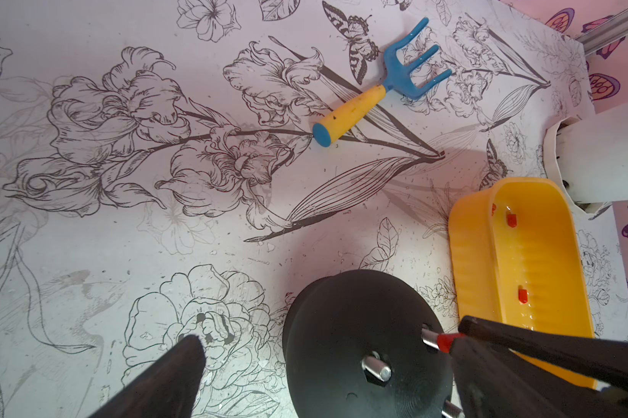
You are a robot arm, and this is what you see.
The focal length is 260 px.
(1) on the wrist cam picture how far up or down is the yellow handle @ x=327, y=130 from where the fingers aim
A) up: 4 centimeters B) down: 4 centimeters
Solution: A
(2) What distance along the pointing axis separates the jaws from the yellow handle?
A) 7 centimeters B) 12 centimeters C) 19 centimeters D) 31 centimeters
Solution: C
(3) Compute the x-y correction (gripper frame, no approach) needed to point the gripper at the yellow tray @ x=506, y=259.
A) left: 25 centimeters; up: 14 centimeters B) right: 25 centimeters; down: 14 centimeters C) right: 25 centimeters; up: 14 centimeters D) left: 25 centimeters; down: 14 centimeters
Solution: B
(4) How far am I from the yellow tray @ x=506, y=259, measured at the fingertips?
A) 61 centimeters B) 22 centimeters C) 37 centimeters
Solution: C
